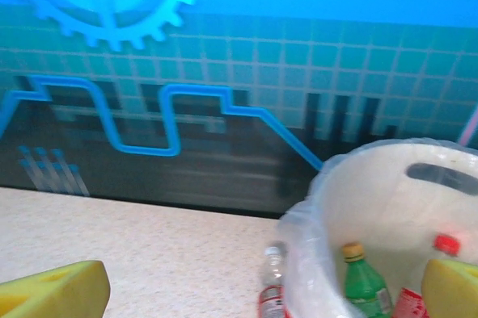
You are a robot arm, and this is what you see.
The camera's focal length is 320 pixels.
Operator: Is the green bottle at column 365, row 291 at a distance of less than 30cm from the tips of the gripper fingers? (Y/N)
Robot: N.
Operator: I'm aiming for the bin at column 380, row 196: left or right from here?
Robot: Right.
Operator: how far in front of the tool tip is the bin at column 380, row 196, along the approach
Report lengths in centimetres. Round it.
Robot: 29cm.
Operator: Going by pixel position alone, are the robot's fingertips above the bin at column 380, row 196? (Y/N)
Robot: N.
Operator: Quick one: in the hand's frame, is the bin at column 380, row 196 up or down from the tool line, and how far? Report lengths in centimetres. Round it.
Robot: 16cm down.
